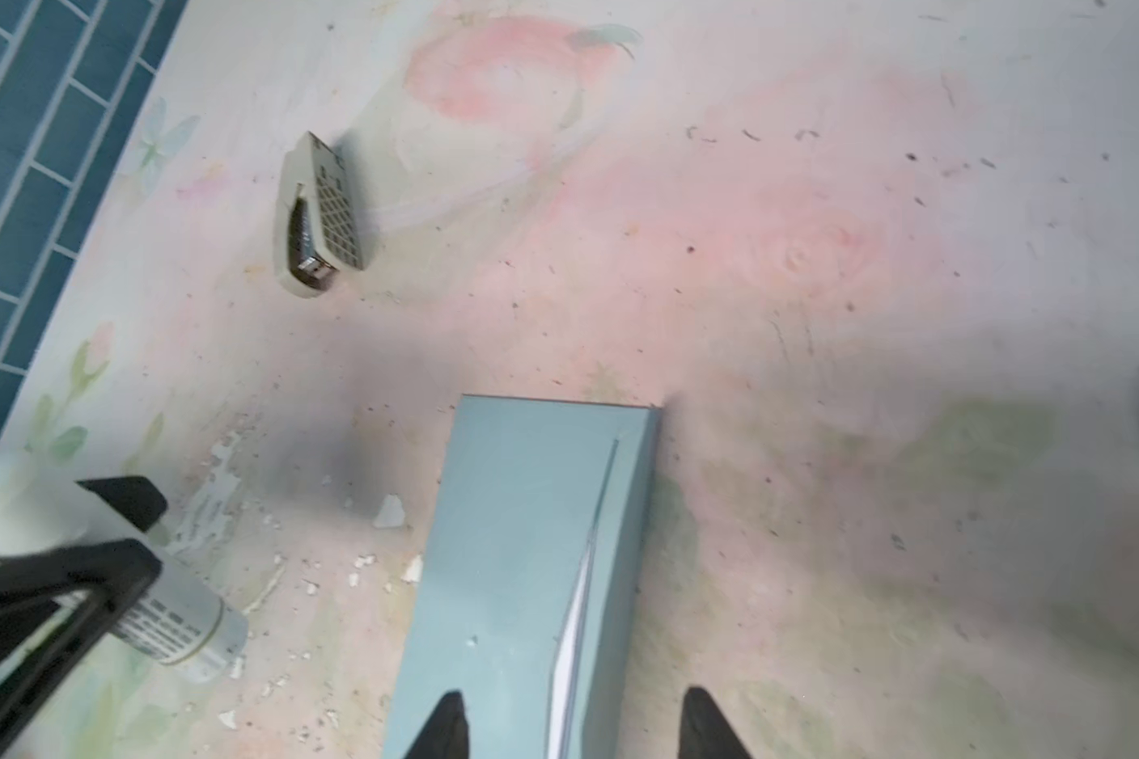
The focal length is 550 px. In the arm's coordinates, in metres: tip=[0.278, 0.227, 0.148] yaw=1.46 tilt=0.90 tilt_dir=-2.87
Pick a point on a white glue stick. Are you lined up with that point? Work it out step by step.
White glue stick: pixel (10, 506)
Spot straight below the gripper: (712, 664)
Offset right in the image ≈ -0.138 m
Offset up in the image ≈ 0.040 m
Image right, in the arm's axes = (cos(yaw), sin(yaw)) = (cos(1.46), sin(1.46)) = (0.111, 0.994)
Image up, in the arm's axes = (-sin(yaw), cos(yaw)) = (-0.994, 0.111)
Move = offset right · image right + offset up · image up = -0.138 · (0.111, 0.994) + 0.040 · (-0.994, 0.111) = (-0.055, -0.133) m
Target = tip + move = (0.278, 0.227) + (-0.055, -0.133) = (0.223, 0.094) m
Length of the move = √((-0.055)² + (-0.133)²) = 0.144 m
Lined up (within 0.02 m)? 0.144 ≥ 0.02, so no
